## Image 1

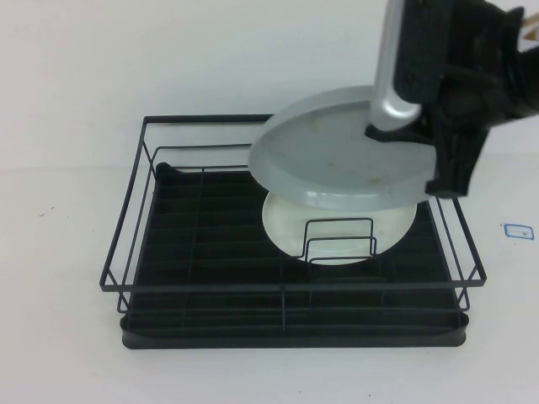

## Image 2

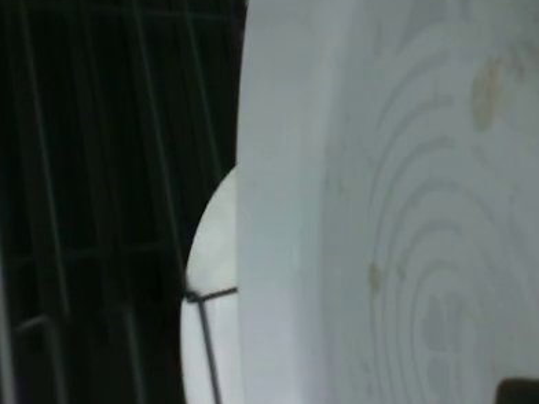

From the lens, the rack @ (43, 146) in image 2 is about 382 mm away.
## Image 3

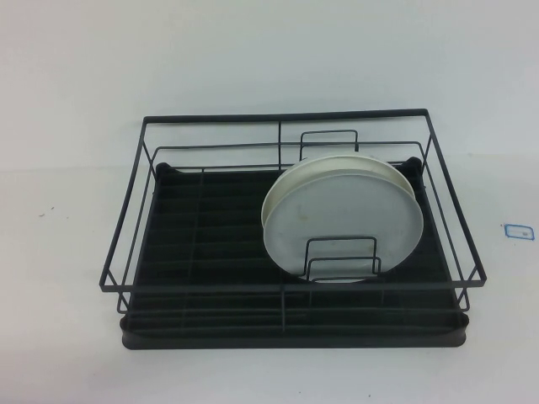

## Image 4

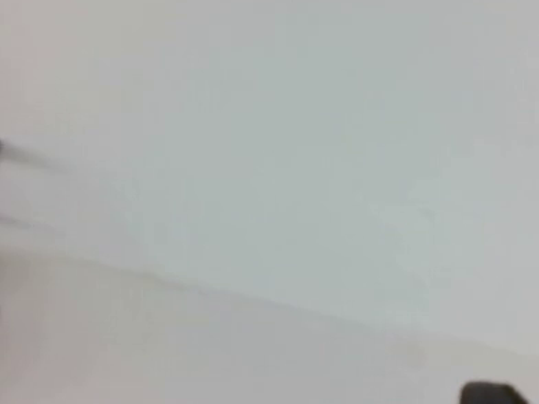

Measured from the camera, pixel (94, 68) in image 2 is 405 mm away.
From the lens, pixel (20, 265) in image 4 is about 530 mm away.
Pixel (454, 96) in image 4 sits 441 mm from the camera.
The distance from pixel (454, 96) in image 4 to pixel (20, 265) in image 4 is 289 mm.
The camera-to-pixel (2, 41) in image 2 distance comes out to 385 mm.
